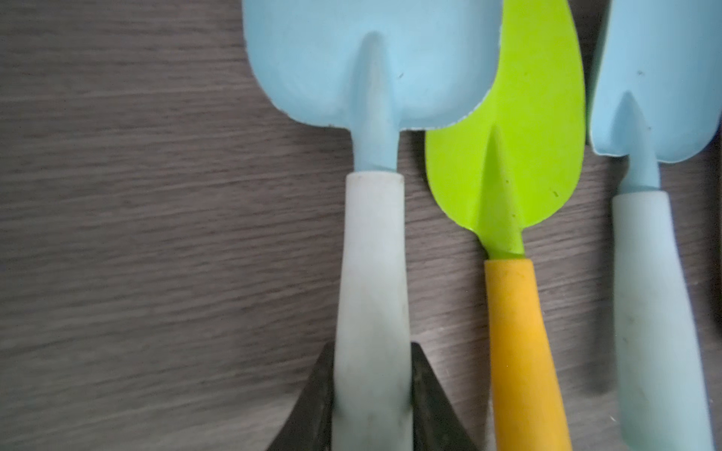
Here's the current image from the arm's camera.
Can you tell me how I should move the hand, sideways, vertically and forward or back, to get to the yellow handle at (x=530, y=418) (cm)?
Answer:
right: 5.2, down: 0.3, back: 1.7
